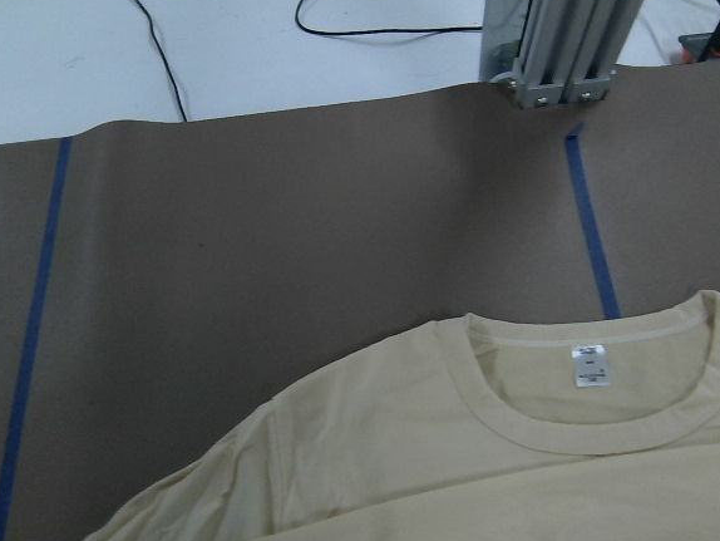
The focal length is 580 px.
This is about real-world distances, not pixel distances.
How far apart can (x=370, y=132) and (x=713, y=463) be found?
31.9 cm

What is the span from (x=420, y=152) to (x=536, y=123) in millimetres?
91

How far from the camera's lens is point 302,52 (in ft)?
2.11

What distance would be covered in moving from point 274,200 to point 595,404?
0.26 meters

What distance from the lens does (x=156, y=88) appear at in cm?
63.5

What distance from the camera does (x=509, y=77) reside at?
455 millimetres

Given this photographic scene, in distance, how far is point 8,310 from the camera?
41.9cm

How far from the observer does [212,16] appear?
2.219ft

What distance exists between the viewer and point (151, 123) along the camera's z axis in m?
0.48

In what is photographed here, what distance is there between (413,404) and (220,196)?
21.5 cm

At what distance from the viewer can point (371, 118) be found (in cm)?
46.3

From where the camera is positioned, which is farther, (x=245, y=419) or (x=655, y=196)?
(x=655, y=196)

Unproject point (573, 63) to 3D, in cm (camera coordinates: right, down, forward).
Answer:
(15.1, -14.6, 41.4)

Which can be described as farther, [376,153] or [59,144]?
[59,144]

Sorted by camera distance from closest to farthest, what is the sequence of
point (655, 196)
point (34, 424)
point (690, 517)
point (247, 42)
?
1. point (690, 517)
2. point (34, 424)
3. point (655, 196)
4. point (247, 42)

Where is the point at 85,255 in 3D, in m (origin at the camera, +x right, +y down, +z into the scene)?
(-0.206, -0.011, 0.432)

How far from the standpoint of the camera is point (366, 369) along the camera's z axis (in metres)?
0.38
